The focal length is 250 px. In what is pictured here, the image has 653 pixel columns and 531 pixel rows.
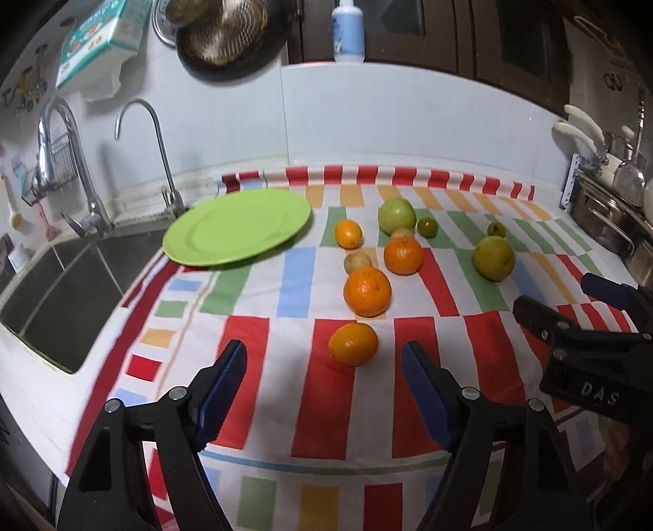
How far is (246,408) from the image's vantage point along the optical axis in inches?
6.06

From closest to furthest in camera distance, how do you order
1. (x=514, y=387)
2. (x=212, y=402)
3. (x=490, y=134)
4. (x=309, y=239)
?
(x=212, y=402), (x=514, y=387), (x=309, y=239), (x=490, y=134)

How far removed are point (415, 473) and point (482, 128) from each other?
58.2 centimetres

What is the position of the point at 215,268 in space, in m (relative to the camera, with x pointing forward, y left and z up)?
(0.279, 0.128, 0.011)

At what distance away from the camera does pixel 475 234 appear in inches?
12.48

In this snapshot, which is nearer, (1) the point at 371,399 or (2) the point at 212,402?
(2) the point at 212,402

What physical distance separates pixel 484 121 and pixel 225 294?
57.1cm

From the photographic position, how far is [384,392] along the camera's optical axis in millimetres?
160

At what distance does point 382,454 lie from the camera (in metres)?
0.125

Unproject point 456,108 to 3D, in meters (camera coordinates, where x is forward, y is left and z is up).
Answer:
(0.364, -0.264, 0.337)

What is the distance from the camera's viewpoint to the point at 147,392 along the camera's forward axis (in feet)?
0.512

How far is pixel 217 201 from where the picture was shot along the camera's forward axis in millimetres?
401

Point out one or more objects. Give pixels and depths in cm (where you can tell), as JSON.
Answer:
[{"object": "striped cloth", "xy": [253, 360], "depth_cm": 18.5}, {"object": "sink", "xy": [61, 294]}]

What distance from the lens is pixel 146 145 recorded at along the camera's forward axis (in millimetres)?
418

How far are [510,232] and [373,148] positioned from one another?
0.986 feet

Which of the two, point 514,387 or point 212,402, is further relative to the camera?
point 514,387

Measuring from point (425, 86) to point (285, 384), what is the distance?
523 millimetres

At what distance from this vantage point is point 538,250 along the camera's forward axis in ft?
0.931
